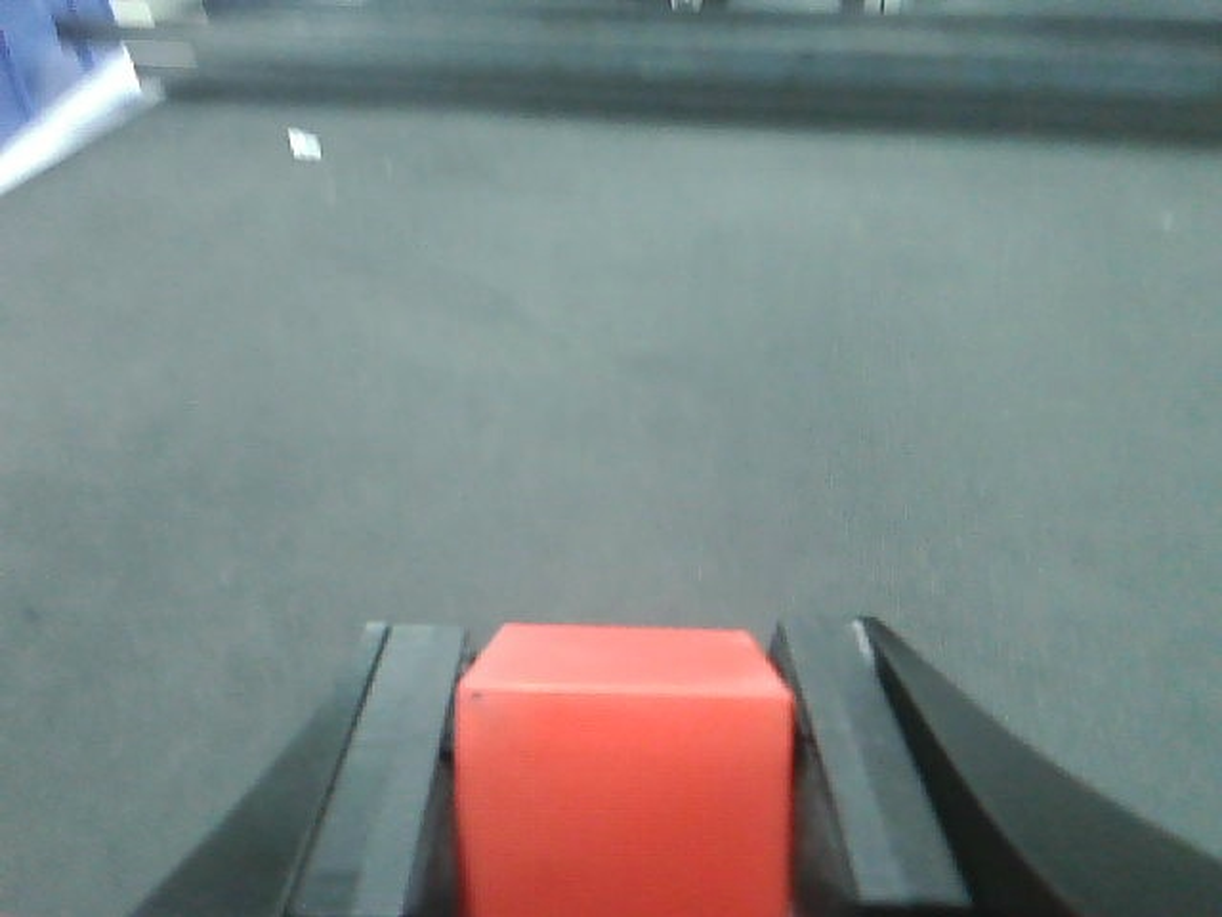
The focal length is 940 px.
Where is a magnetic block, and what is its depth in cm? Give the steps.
Position in the image: (623, 774)
Opposite edges: (455, 769), (793, 769)
Size in the image = 793 - 455 = 338 px
Physical size ≈ 3.4 cm
Distance from the camera = focal length × physical size / size in the image = 940 × 3.4 / 338 = 9.5 cm
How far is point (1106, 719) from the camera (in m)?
0.419
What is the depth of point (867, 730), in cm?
9.3
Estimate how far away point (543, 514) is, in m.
0.539
